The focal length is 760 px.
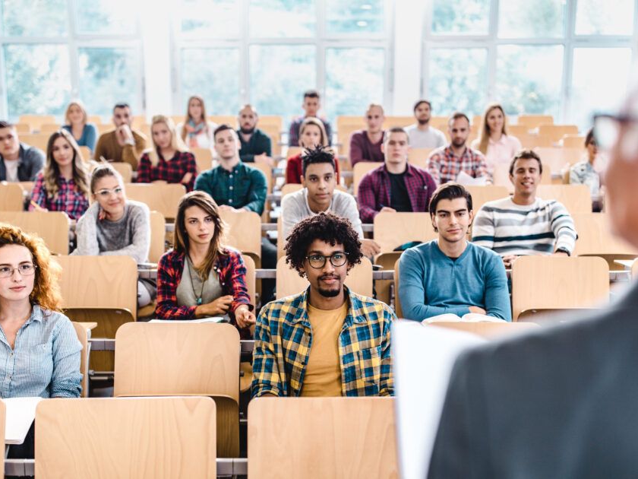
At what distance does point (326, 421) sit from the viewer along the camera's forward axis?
2077 mm

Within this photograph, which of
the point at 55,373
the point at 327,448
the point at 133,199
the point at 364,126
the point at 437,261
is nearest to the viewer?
the point at 327,448

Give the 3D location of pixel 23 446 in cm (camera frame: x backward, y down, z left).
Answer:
(-247, 68, 97)

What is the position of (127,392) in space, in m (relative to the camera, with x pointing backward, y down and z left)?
(-2.63, 0.53, 0.66)

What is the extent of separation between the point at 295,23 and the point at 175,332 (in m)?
8.87

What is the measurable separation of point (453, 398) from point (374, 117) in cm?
673

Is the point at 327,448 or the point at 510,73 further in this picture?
the point at 510,73

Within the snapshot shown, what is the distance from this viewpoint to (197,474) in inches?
81.9

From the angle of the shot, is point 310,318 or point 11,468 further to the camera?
point 310,318

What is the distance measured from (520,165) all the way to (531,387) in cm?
393

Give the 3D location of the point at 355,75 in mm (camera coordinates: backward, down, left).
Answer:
(-10941, -2353, -517)

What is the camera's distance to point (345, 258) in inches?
114

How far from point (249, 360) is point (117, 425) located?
103 centimetres

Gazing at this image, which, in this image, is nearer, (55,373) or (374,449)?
(374,449)

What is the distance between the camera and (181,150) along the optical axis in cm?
616

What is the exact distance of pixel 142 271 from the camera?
3850 mm

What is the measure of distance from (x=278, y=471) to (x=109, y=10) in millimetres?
9905

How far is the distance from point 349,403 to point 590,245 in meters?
2.97

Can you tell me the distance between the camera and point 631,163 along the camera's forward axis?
1.75 feet

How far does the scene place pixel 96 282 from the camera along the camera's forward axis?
3.61m

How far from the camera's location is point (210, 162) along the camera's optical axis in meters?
7.06

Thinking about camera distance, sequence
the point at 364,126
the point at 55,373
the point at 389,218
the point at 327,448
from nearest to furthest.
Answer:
the point at 327,448, the point at 55,373, the point at 389,218, the point at 364,126

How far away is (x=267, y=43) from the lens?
10.8 metres
